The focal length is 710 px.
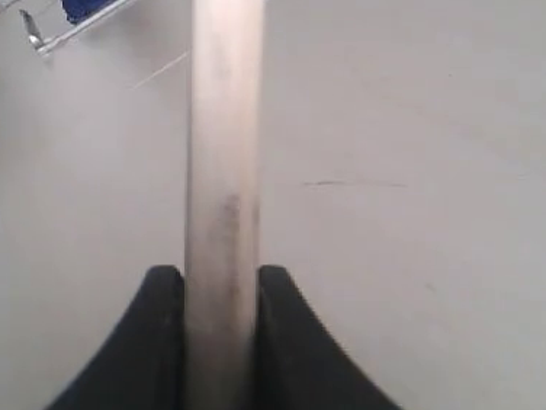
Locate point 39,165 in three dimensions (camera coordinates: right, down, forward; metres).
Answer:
(-0.221, -0.037, 0.667)

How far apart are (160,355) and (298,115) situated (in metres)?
0.41

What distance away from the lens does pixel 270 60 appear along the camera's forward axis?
59.1 cm

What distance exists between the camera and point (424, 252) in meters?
0.33

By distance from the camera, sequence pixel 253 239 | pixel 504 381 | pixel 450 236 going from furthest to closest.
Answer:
pixel 450 236 > pixel 504 381 > pixel 253 239

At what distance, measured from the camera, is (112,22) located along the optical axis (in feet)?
3.31

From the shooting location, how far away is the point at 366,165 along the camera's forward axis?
40.2 centimetres

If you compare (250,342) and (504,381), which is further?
(504,381)

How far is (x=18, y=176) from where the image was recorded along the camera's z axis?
2.201ft

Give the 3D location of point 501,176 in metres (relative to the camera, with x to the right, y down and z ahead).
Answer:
(0.105, -0.014, 0.342)

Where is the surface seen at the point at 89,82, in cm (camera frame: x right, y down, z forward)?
(-21.4, -14.2, 81.3)

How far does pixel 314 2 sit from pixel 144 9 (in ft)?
1.30

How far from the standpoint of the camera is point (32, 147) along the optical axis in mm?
721

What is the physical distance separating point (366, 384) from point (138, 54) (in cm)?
76.2

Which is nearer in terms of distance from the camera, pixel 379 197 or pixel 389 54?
pixel 379 197

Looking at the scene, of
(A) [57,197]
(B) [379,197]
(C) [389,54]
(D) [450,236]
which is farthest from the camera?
(A) [57,197]

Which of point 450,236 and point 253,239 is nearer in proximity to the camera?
point 253,239

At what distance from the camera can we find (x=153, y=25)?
0.88 m

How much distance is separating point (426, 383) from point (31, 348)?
243mm

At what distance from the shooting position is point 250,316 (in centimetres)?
9.6

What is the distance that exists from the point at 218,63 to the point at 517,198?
263mm

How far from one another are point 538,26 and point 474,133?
0.10 m

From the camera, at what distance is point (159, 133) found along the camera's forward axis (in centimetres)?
58.4
